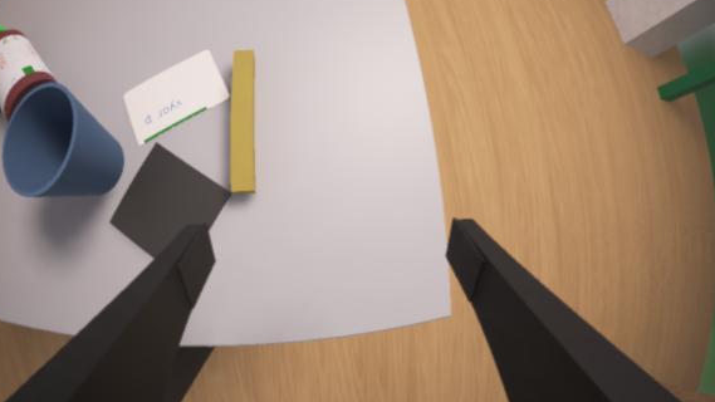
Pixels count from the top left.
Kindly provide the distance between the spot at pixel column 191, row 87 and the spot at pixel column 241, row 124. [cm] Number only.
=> 6.5
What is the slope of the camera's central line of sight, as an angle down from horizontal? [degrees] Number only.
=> 76
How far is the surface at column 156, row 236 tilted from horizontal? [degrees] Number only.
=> 0
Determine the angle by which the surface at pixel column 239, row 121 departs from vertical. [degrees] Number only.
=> 90
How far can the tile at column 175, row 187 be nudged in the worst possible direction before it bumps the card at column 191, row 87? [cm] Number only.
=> 0.5
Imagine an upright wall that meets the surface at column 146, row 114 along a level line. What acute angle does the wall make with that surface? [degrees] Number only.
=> 90
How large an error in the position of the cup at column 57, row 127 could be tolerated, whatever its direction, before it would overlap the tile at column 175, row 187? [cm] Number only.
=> 1.2
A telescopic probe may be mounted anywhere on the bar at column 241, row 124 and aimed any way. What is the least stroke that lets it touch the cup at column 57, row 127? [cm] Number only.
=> 9.3
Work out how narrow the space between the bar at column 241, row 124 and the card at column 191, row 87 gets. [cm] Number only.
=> 0.5
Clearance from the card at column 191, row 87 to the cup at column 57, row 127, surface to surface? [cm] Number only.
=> 1.6
